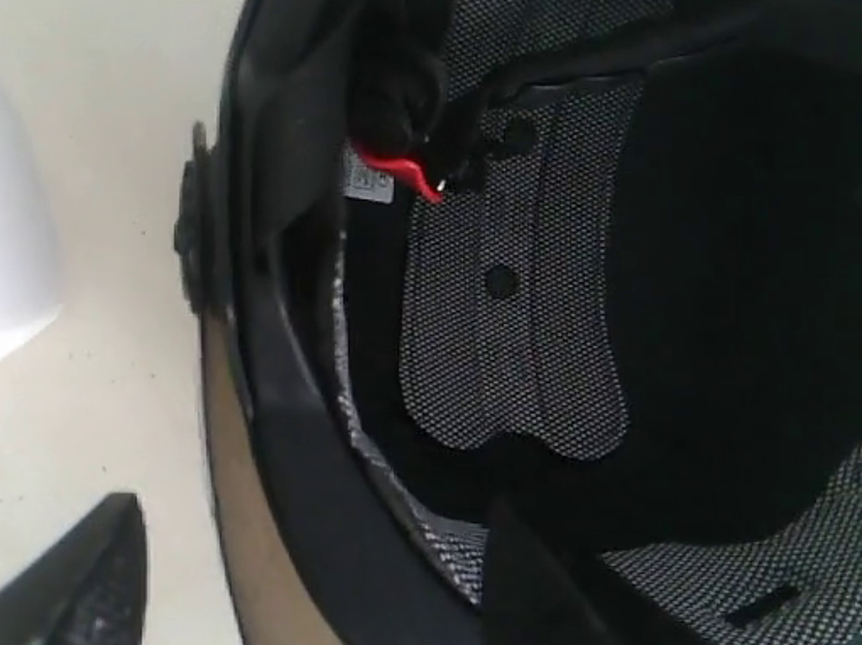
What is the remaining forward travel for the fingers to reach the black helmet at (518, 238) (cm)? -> 19.4 cm.
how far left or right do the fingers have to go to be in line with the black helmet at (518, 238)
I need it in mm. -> 76 mm to the right.
